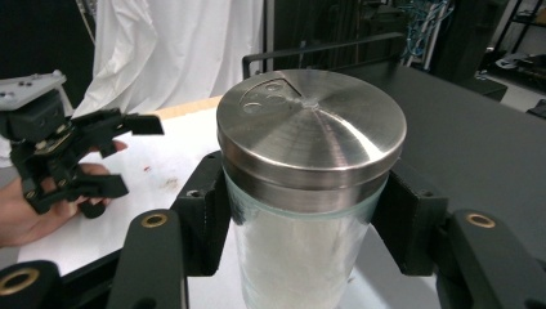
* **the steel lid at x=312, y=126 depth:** 2 inches
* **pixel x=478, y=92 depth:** 56 inches
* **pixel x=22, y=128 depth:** 10 inches
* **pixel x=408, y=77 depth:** 12 inches
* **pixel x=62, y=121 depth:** 11 inches
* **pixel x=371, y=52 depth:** 73 inches
